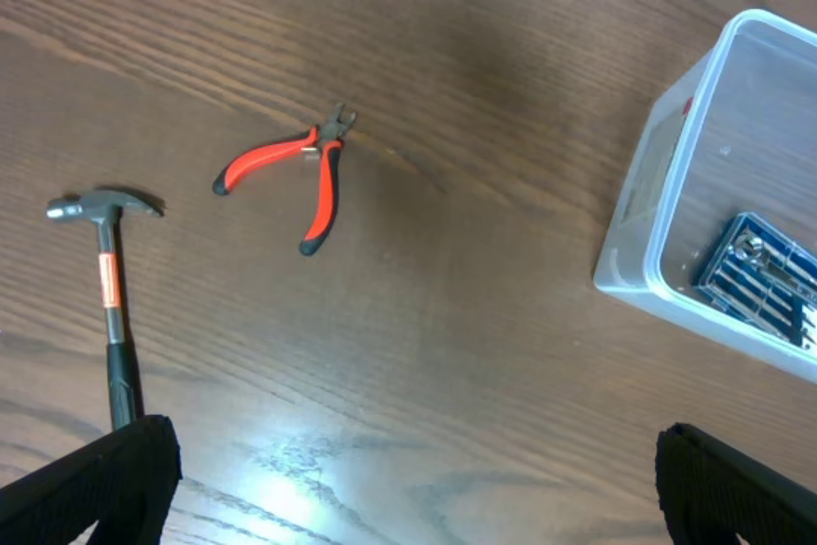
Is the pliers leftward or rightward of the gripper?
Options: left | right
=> left
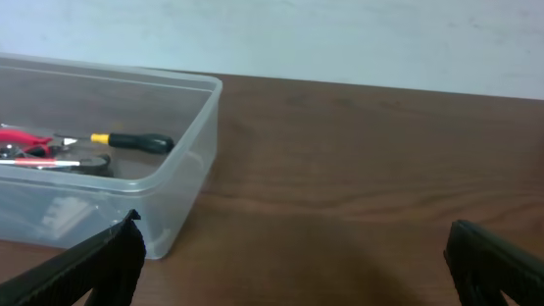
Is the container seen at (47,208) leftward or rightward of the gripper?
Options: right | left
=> left
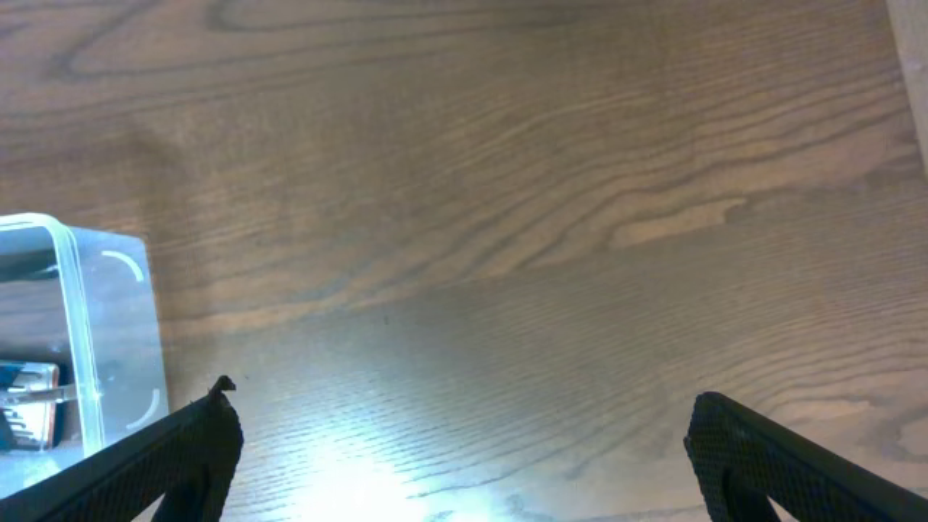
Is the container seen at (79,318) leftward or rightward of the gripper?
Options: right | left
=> left
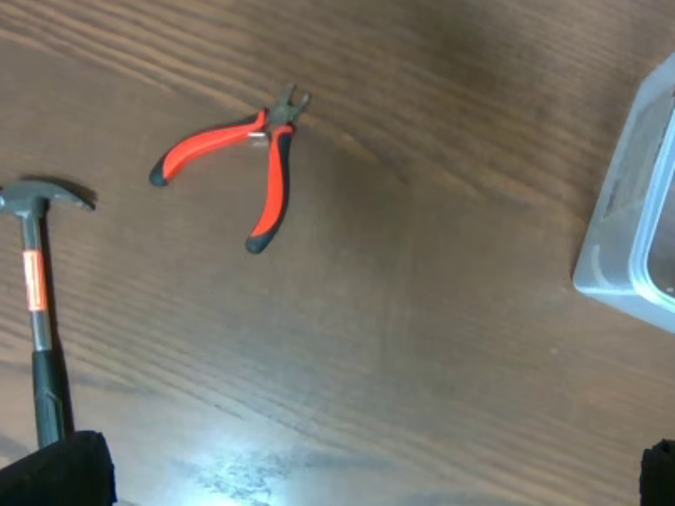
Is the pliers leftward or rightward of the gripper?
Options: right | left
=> left
